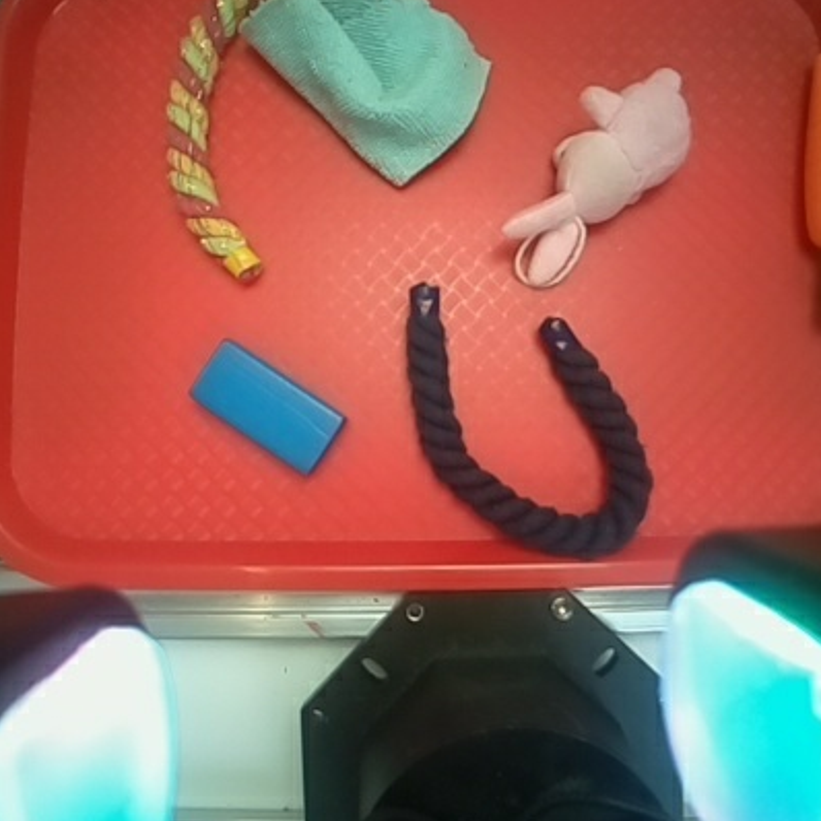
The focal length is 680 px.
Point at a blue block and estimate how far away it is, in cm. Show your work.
Pixel: (269, 403)
Endpoints: (205, 365), (328, 449)
Apparent span = √((328 - 205)² + (449 - 365)²) = 149 px
Actual span ≈ 6.1 cm
Depth = focal length · actual span / apparent span = 680 · 6.1 / 149 = 27.8 cm
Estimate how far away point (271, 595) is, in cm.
28.3
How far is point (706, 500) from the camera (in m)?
0.288
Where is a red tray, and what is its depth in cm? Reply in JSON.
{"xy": [23, 469], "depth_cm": 28.7}
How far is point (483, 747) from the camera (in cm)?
19.1
